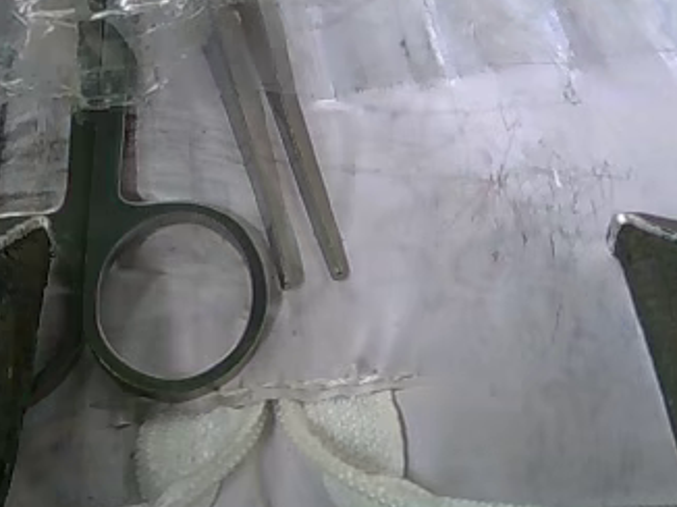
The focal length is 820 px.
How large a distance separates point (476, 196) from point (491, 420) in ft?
0.103

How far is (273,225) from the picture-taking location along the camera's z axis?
4.16 inches

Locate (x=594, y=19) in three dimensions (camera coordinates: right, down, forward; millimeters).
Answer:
(41, -38, 133)

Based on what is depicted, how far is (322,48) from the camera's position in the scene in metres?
0.127

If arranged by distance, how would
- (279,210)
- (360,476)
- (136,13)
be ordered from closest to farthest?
(360,476)
(279,210)
(136,13)

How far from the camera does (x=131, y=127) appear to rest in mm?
114

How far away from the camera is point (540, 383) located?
94 millimetres

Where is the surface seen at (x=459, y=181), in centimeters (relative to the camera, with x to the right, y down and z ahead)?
(1.6, -1.0, 11.1)

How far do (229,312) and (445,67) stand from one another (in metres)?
0.053

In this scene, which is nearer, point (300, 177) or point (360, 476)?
point (360, 476)

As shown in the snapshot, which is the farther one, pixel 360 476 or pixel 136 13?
pixel 136 13

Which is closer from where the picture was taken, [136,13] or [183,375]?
[183,375]

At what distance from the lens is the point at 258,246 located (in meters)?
0.103

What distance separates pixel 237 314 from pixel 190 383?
0.037 feet

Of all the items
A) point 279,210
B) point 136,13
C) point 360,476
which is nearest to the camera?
point 360,476

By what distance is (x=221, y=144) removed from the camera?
113mm

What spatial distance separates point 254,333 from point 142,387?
0.56 inches

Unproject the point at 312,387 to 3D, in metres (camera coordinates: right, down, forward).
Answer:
(-0.003, 0.015, 0.093)

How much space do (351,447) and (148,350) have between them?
26 millimetres

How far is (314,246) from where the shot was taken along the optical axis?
104 millimetres

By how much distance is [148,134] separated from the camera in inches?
4.47

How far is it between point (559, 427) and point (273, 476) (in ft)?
0.102

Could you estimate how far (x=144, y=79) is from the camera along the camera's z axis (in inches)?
4.73
